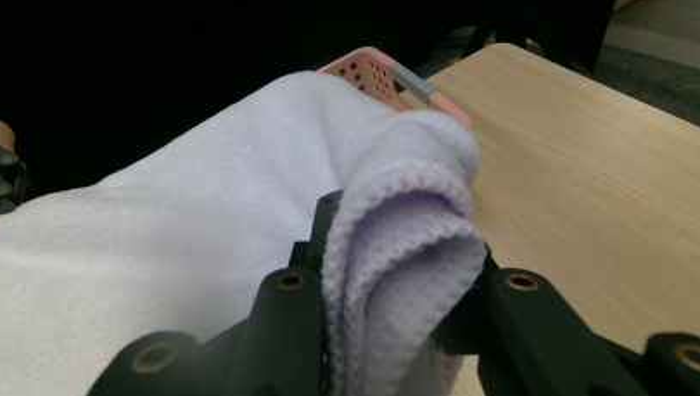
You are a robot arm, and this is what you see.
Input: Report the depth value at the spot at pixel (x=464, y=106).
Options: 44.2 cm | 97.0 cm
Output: 44.2 cm
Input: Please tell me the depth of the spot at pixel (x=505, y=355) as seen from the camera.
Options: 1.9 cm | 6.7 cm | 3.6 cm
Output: 6.7 cm
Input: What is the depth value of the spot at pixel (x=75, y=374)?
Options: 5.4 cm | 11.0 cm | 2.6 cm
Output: 11.0 cm
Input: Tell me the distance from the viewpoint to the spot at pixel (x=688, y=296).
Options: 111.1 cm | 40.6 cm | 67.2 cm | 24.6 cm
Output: 24.6 cm
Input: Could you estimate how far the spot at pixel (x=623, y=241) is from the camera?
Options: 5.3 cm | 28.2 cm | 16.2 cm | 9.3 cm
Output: 28.2 cm
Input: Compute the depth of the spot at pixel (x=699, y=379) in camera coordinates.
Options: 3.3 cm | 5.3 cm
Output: 5.3 cm
